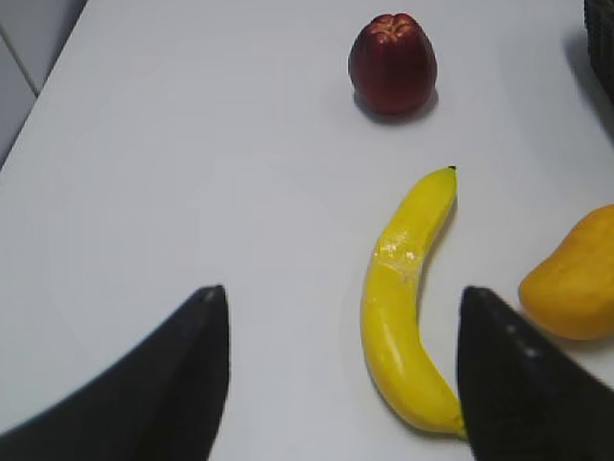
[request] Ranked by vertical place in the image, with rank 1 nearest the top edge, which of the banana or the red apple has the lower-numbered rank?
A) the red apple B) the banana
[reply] A
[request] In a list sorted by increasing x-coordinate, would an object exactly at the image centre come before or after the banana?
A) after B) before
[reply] B
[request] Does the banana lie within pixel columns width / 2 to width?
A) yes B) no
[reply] A
